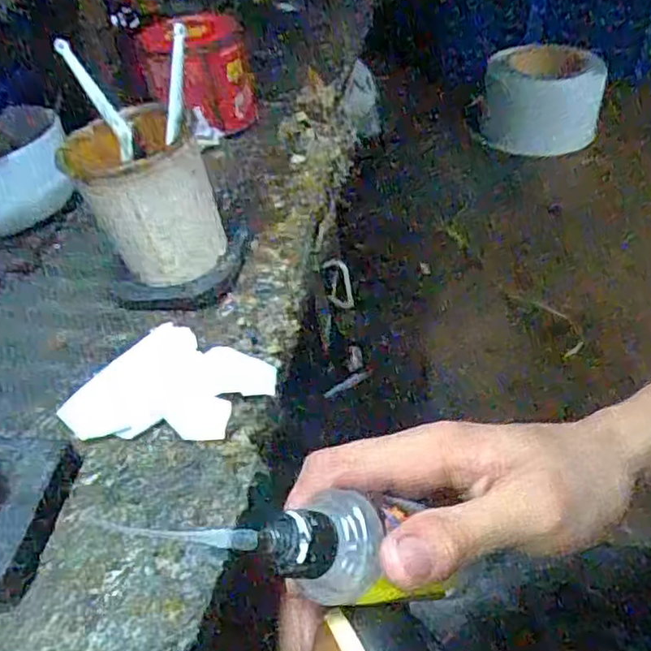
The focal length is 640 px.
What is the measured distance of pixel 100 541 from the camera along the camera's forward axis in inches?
14.30

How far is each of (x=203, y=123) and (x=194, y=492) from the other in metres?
0.422

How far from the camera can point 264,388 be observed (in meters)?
0.426

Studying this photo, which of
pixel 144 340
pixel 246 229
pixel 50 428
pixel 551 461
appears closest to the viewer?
pixel 551 461

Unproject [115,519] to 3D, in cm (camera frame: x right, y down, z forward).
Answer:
(-12.1, 11.3, 37.2)

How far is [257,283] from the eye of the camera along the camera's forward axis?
49.7 centimetres

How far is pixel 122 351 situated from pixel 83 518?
13.2 centimetres

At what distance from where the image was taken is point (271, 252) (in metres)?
0.522

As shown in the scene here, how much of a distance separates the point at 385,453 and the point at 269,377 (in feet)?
0.646

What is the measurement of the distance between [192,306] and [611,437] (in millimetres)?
318

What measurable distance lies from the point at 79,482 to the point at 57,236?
0.276 m

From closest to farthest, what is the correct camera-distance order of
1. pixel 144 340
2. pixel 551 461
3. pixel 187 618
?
1. pixel 551 461
2. pixel 187 618
3. pixel 144 340

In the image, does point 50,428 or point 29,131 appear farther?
point 29,131

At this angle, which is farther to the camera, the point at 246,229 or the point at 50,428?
the point at 246,229

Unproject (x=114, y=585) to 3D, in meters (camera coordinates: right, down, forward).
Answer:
(-0.113, 0.139, 0.342)

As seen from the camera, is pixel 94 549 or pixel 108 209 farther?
pixel 108 209

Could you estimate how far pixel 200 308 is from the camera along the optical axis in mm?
483

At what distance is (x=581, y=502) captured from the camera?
0.750 ft

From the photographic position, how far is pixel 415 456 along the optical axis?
0.244 metres

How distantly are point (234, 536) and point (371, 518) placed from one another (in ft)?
0.528

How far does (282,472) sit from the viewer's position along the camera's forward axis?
38.7 centimetres

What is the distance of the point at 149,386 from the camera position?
0.429 m

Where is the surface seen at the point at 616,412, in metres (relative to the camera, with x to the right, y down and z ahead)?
(0.133, 0.040, 0.284)
